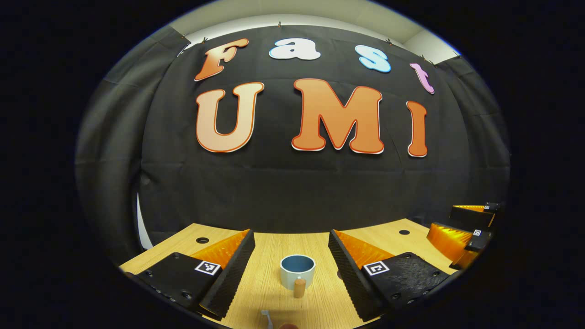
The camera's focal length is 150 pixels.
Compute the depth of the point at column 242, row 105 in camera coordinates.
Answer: Seen from the camera, the point at column 242, row 105 lies at a depth of 51.2 centimeters.
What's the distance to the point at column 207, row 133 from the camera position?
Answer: Along the camera's viewing axis, the point at column 207, row 133 is 52.3 centimeters out.
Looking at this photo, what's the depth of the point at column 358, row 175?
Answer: The estimated depth of the point at column 358, row 175 from the camera is 56.1 centimeters.
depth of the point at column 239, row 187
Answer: The point at column 239, row 187 appears at a camera distance of 55.9 centimeters.
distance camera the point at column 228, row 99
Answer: In this image, the depth of the point at column 228, row 99 is roughly 51.3 centimeters.
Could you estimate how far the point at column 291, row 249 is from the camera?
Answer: The camera sees the point at column 291, row 249 at a depth of 51.2 centimeters.
